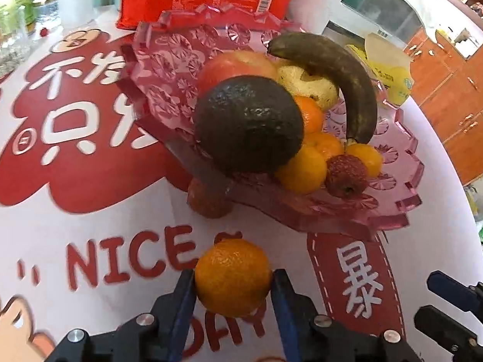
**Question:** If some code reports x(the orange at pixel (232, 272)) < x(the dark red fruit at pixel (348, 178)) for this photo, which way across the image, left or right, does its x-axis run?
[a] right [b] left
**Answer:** [a]

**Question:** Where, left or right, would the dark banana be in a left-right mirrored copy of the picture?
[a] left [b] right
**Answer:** [a]

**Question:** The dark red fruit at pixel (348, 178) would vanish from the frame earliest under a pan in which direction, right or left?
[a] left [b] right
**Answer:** [a]

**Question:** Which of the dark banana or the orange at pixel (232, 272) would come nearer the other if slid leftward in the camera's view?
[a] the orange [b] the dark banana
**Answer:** [b]

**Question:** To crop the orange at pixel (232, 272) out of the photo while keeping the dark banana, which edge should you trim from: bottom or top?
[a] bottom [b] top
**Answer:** [a]

